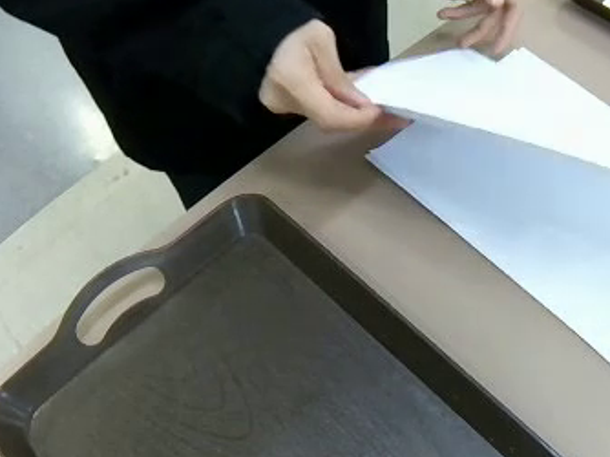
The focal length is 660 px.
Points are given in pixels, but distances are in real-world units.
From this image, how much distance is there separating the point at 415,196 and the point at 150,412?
27.5 cm

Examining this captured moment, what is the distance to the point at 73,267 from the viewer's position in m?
1.68

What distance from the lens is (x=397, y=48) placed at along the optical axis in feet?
6.58

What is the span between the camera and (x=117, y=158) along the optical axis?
187.7 cm

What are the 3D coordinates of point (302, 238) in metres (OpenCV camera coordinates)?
(-0.002, 0.008, 0.513)

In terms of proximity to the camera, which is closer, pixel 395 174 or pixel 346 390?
pixel 346 390

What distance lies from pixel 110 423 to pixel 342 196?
26.4 centimetres

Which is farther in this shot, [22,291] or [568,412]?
[22,291]

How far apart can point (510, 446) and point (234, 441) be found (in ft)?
0.63

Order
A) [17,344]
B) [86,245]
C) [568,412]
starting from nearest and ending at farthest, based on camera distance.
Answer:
[568,412], [17,344], [86,245]

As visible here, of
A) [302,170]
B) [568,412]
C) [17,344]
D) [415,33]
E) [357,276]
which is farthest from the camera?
[415,33]

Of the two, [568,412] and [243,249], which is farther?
[243,249]

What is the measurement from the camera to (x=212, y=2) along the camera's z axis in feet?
1.54

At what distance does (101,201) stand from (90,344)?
1352mm

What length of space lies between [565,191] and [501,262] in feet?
0.31

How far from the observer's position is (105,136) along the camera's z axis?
1.97m

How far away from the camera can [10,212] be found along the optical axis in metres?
1.86

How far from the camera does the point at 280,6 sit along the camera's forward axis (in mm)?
475

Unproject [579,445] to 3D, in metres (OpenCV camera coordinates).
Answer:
(0.191, 0.147, 0.412)

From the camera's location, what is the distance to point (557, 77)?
1.992ft

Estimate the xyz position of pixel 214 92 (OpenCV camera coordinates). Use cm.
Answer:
(-7.0, -10.5, 49.9)

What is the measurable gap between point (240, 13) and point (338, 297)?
0.22m

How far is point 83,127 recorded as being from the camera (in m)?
2.01
